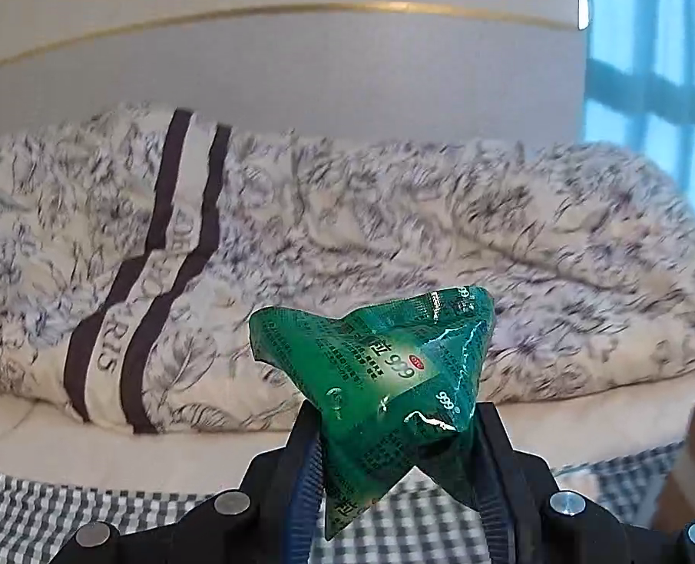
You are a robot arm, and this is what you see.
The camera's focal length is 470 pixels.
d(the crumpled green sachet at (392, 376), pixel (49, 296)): 71.6 centimeters
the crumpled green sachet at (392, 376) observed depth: 10.4 centimeters
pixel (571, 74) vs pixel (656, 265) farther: pixel (571, 74)
